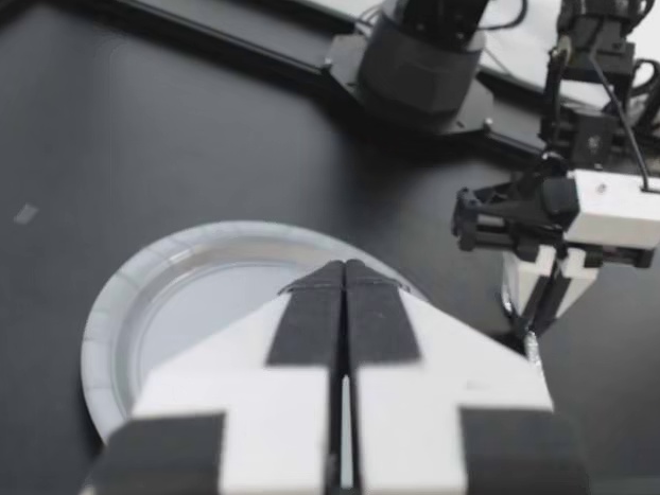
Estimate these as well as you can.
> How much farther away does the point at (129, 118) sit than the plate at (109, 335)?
The gap is 7.7 inches.
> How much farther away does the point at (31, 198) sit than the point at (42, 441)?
The gap is 5.2 inches.
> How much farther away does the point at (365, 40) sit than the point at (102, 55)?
The gap is 5.8 inches.
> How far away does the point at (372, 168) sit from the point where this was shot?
Depth: 26.0 inches.
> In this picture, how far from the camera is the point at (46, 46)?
It's 26.0 inches away.
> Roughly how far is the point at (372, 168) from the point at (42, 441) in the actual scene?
About 15.5 inches, straight-line.
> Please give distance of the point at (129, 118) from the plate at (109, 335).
Close to 10.3 inches.
